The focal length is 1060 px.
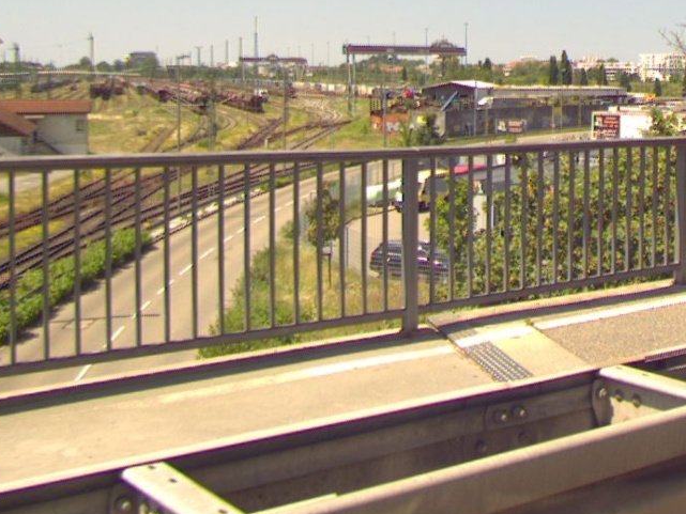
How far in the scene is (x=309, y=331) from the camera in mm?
37134

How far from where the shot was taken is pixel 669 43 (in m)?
18.1

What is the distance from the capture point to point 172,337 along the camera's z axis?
40.2 m

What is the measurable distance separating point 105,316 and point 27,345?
15.2 feet

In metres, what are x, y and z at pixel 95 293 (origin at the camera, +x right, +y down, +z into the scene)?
(-10.43, 1.37, 47.85)

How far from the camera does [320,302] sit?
40.5m

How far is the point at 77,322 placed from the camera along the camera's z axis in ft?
139

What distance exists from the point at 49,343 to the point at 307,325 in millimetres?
8956

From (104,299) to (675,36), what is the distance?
108 feet

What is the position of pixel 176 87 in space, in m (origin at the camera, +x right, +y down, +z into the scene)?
(-10.48, -10.53, 68.80)

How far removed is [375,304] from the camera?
3664cm

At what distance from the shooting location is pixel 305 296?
43.4m

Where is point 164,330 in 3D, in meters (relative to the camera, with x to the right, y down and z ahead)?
(-6.45, 2.52, 40.97)

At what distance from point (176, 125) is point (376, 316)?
36.7m

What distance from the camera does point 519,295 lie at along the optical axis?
9353 millimetres

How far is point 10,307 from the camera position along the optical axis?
135 ft
